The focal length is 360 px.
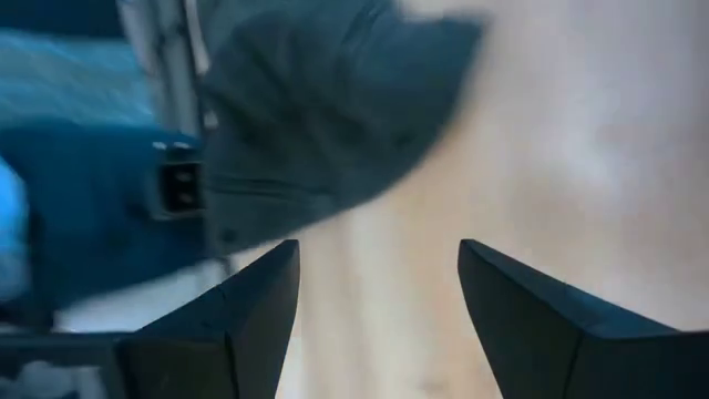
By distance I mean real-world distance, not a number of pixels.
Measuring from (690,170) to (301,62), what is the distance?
7.23 inches

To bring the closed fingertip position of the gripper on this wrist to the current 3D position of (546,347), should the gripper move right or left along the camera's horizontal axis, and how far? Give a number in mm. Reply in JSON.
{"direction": "right", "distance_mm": 26}

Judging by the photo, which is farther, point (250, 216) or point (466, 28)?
point (250, 216)

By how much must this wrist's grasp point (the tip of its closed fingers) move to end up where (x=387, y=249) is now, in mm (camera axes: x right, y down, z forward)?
(11, 12, 111)

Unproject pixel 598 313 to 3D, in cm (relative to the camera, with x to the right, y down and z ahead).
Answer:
(4.4, 2.0, 6.4)

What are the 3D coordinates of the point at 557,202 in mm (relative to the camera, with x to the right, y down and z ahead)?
(93, 1, 162)

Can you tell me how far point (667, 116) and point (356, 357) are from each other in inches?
8.34

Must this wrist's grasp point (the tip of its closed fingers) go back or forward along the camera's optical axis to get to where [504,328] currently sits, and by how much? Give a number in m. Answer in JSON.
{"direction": "back", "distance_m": 0.027}

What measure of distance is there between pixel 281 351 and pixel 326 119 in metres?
0.15

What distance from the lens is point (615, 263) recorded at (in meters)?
0.15

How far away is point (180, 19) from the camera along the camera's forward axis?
1.080ft

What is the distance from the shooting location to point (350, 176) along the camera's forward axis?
0.735 ft

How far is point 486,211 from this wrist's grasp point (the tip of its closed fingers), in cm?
9.4

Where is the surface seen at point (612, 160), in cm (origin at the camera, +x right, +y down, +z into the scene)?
(10.8, -1.7, 14.9)

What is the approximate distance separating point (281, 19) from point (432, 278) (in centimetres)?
16.9

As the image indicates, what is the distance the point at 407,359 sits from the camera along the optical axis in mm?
220

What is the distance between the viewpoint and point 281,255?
0.300 ft

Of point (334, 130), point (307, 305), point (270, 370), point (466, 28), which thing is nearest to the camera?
point (270, 370)

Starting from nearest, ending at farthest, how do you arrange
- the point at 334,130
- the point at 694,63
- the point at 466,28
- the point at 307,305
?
the point at 694,63 < the point at 466,28 < the point at 334,130 < the point at 307,305

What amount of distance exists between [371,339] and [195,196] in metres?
0.19

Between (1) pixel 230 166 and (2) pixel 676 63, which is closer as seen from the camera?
(2) pixel 676 63

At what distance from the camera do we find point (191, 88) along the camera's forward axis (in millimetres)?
328

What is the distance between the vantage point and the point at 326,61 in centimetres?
19.9

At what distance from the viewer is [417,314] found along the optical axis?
0.21 m

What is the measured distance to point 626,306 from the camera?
0.15 m

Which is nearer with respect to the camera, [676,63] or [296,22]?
[676,63]

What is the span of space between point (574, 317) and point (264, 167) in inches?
8.11
